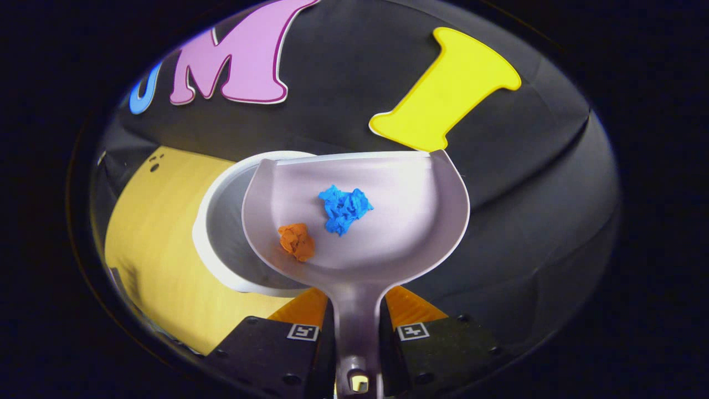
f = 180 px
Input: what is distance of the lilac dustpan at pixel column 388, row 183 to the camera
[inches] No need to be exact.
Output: 7 in.
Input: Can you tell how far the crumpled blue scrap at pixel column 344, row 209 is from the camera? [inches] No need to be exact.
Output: 6 in.
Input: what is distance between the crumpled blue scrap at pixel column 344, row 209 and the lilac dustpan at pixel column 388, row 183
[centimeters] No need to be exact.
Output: 5 cm.
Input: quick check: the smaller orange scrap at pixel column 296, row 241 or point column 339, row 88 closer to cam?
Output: The smaller orange scrap at pixel column 296, row 241.
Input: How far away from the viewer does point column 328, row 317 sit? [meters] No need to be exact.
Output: 0.08 m.
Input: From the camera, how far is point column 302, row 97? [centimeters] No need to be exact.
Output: 27 cm.
